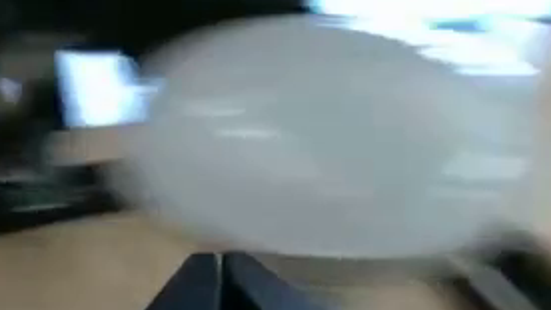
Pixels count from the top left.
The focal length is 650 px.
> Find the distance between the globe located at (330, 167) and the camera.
about 145 mm
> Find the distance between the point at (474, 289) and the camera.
about 566 mm
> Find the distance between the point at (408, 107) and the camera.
about 162 mm
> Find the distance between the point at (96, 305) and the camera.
about 532 mm
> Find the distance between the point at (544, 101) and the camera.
about 909 mm
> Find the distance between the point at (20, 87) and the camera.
about 214 mm
